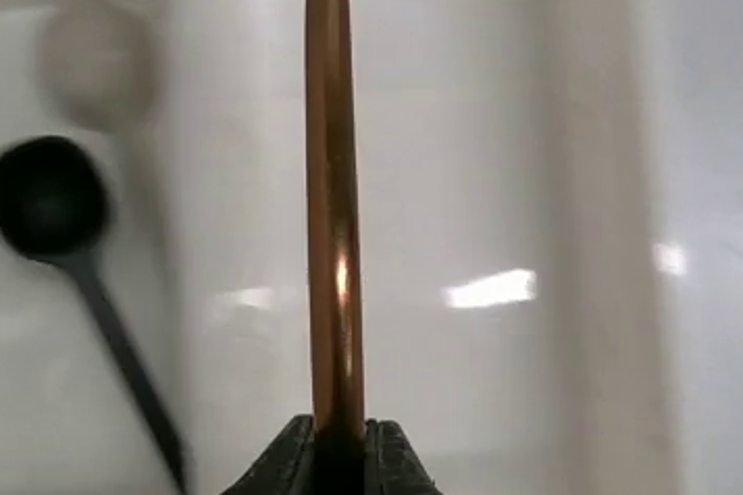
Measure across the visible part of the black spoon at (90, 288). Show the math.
Actual span ~ 14.2 cm
Edge pixels: (18, 143), (184, 475)
Span in the image = sqrt((184 - 18)**2 + (475 - 143)**2) = 371 px
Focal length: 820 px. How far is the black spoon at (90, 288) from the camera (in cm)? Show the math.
Distance = focal length * actual span / span in the image = 820 * 14.2 / 371 = 31.4 cm
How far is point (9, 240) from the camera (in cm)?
30.7
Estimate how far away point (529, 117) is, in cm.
32.3
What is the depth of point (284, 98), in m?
0.327
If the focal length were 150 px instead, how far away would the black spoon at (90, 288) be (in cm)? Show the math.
Distance = focal length * actual span / span in the image = 150 * 14.2 / 371 = 5.7 cm
